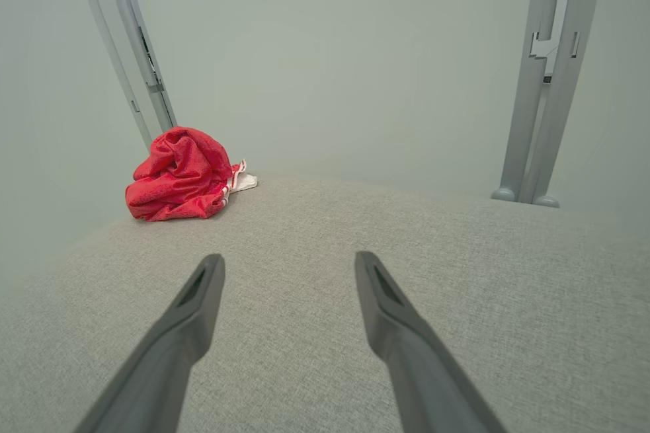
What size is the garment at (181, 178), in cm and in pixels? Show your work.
Real span ≈ 16.2 cm
Edges: (132, 213), (224, 149)
Span in the image = sqrt((224 - 132)^2 + (213 - 149)^2) = 112 px
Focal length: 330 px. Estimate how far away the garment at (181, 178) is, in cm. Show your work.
Depth = focal length * real span / span in the image = 330 * 16.2 / 112 = 47.7 cm
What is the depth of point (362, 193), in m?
0.44
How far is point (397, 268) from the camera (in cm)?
28.1
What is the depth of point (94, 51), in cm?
92.0
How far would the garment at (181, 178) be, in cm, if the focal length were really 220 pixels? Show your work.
Depth = focal length * real span / span in the image = 220 * 16.2 / 112 = 31.8 cm
